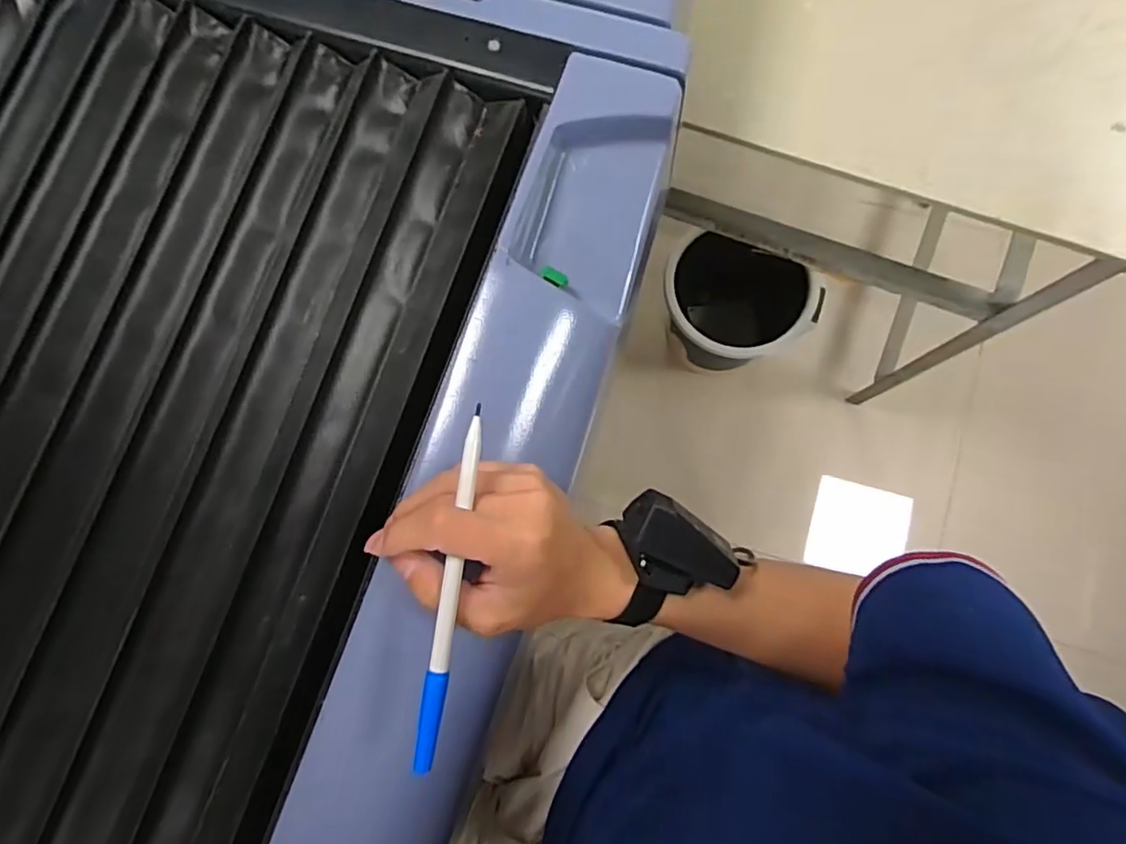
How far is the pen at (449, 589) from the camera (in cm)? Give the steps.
Edges: (481, 405), (421, 774)
Physical size across the view ≈ 18.4 cm
Apparent size = √((481 - 421)² + (774 - 405)²) = 374 px
Focal length ≈ 610 px
Distance = focal length · physical size / apparent size = 610 · 18.4 / 374 = 30.0 cm
